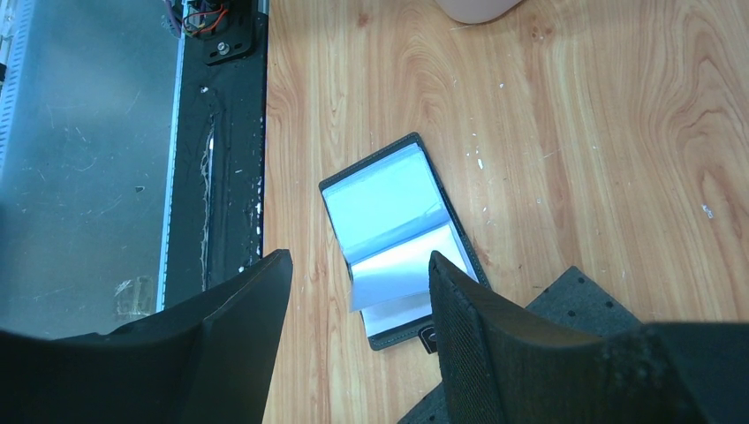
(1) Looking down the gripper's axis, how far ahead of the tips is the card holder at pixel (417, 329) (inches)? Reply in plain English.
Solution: The card holder at pixel (417, 329) lies ahead of the gripper tips, along the gripper axis, by 1.5 inches.
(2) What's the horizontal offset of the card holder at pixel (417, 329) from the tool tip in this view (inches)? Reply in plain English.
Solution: The left/right displacement of the card holder at pixel (417, 329) relative to the tool tip is 1.6 inches to the right.
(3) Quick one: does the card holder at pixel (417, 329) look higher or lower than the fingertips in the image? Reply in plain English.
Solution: In the image, the card holder at pixel (417, 329) appears lower than the fingertips.
